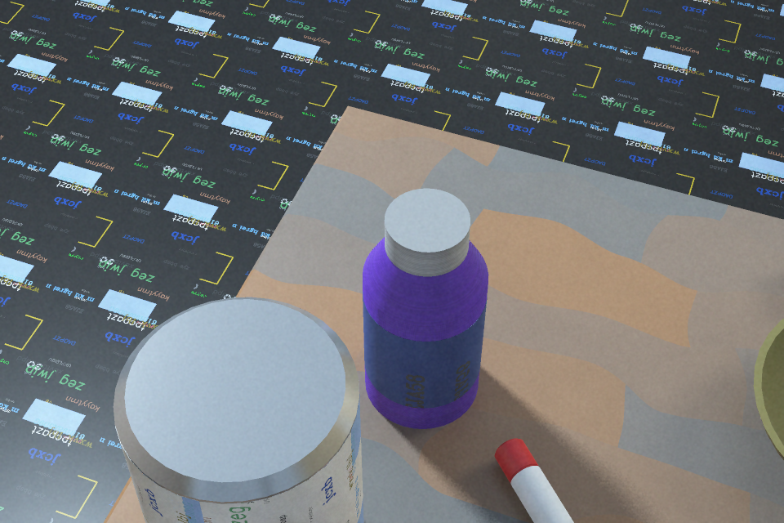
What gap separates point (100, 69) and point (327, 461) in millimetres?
1428

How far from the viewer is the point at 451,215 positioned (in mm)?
426

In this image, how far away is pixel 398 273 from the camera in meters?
0.43

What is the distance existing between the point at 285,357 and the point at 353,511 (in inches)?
2.37

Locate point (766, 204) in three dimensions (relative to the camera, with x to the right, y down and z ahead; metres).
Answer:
(0.469, -0.071, 1.527)

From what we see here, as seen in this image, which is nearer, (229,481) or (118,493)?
(229,481)

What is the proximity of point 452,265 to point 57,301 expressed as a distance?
1084mm

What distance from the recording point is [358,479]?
39.2 centimetres

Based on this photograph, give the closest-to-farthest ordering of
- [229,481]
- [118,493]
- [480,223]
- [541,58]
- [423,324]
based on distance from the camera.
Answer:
[229,481] → [423,324] → [480,223] → [118,493] → [541,58]

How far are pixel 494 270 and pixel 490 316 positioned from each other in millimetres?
26

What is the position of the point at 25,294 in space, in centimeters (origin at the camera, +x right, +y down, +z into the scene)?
(-43.0, 3.9, 143.2)

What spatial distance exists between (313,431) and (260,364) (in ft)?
0.10

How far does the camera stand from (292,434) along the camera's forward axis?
1.163ft

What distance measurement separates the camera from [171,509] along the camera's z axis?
0.36 m

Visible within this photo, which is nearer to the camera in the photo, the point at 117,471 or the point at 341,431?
the point at 341,431

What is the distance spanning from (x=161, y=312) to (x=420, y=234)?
1.03 meters

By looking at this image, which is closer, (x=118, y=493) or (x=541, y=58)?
(x=118, y=493)

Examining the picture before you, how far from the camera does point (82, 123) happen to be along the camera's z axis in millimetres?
1619

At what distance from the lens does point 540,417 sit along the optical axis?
19.24 inches

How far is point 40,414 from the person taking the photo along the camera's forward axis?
132.5 centimetres

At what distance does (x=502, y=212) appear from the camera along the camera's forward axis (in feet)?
1.84

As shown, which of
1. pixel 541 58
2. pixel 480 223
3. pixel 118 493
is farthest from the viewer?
pixel 541 58

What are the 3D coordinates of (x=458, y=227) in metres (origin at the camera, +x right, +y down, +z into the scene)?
(0.023, -0.012, 0.422)
